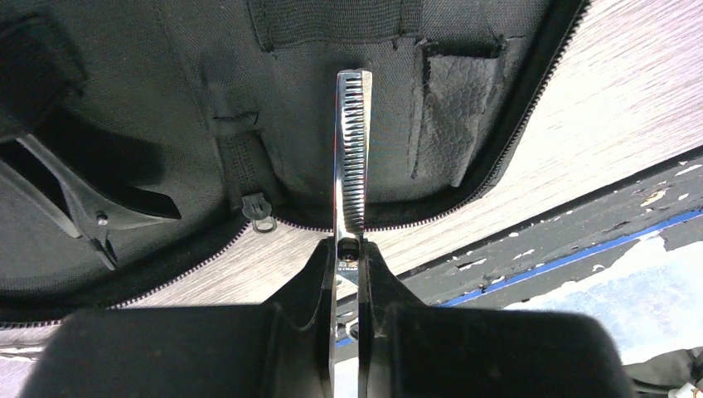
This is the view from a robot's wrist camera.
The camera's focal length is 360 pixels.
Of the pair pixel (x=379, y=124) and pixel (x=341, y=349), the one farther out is pixel (x=341, y=349).
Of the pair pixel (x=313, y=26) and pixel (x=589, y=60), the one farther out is pixel (x=589, y=60).
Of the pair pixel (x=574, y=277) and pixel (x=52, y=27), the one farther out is pixel (x=574, y=277).
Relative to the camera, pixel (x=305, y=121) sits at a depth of 11.9 cm.
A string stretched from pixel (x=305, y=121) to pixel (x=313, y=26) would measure 3.2 cm.
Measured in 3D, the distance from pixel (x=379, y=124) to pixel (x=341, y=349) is 24.3 cm.
